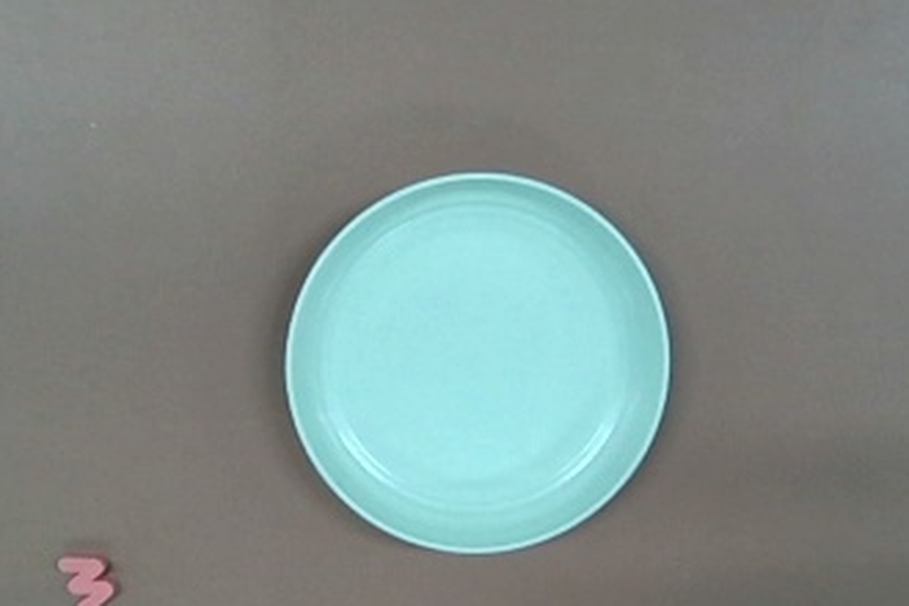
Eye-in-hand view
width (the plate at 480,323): 19.7 centimetres
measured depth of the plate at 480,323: 56.7 centimetres
